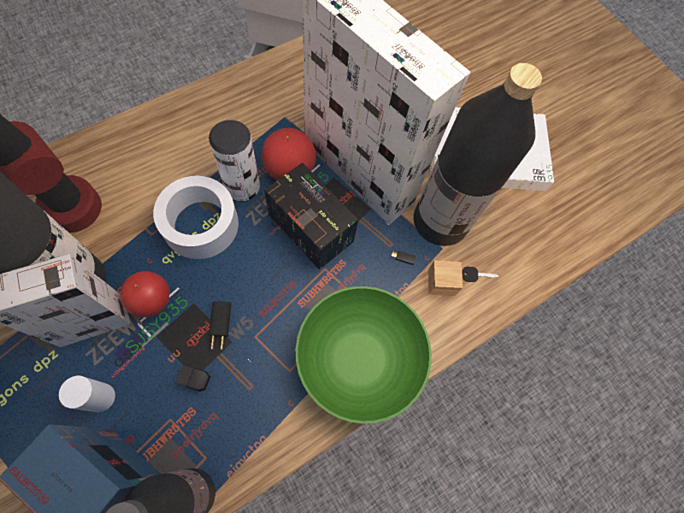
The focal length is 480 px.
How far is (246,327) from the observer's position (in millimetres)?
661

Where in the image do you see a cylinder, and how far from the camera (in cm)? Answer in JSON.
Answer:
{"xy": [86, 394], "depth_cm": 54.9}

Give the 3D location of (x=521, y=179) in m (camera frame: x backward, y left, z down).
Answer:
(-0.745, -0.277, -0.118)

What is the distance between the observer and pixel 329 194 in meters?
0.656

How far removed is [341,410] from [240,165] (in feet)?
1.121

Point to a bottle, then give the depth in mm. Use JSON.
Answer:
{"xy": [478, 157], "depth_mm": 513}

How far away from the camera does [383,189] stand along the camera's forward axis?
67.0 cm

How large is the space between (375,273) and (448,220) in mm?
131

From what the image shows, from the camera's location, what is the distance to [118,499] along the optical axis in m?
0.460

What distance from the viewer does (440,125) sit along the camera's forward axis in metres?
0.543

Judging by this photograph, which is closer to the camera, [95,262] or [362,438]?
[95,262]

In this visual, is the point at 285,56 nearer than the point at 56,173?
No

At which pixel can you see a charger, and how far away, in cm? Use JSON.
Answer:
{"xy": [220, 321], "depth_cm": 64.7}

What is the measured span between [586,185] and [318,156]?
43.6 centimetres

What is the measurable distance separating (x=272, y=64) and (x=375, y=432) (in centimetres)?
111.1

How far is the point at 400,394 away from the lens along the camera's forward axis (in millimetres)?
614

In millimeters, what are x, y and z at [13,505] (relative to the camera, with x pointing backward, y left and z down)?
(-568, 388, 294)

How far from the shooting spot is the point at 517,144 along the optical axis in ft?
1.636

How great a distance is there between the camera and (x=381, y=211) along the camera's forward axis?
72.1 cm

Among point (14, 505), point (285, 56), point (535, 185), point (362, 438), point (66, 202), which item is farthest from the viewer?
point (362, 438)
